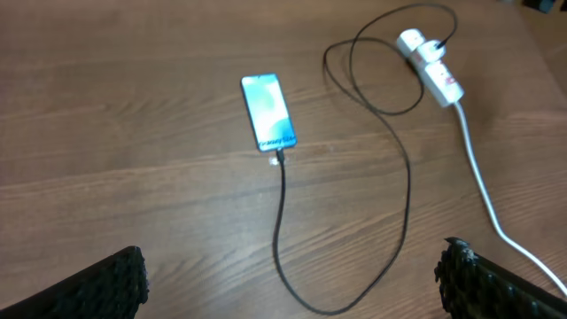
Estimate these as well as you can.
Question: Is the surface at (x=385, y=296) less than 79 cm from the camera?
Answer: Yes.

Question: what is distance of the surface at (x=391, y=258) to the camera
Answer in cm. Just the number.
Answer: 52.4

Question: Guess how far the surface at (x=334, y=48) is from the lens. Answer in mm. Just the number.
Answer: 656

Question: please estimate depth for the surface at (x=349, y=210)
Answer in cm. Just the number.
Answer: 53.5

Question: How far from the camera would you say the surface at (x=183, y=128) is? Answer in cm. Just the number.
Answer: 51.2

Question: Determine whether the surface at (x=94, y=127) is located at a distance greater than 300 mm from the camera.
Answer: Yes.

